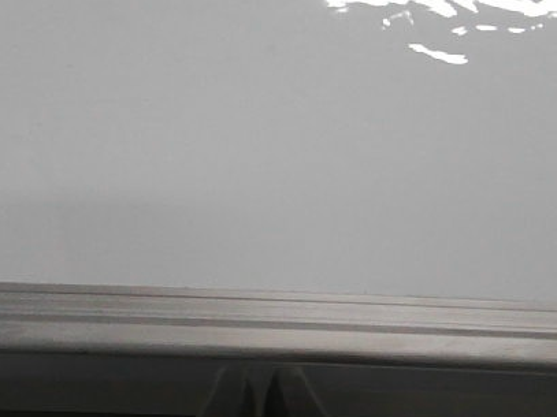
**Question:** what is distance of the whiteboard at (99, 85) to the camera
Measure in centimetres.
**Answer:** Approx. 20.7 cm.

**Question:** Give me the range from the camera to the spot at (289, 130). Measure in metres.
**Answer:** Approx. 0.207 m.

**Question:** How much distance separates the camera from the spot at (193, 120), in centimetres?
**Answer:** Approx. 20.7 cm.

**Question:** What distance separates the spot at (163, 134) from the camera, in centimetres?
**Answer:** Approx. 20.6 cm.

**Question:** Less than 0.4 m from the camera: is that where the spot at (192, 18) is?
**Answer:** Yep.

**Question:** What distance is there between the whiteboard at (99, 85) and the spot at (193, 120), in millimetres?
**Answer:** Approx. 31 mm.

